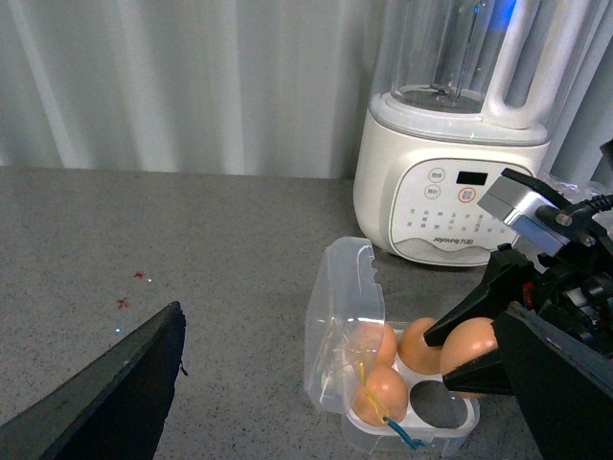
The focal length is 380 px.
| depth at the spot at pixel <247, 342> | 37.2cm |
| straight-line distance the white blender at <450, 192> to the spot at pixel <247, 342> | 26.5cm |
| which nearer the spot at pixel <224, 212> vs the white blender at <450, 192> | The white blender at <450, 192> |
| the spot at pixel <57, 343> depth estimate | 36.0cm |
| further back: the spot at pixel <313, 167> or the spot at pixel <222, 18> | The spot at pixel <313, 167> |
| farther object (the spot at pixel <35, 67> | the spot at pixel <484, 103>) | The spot at pixel <35, 67> |
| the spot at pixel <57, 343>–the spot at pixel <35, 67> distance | 48.2cm |
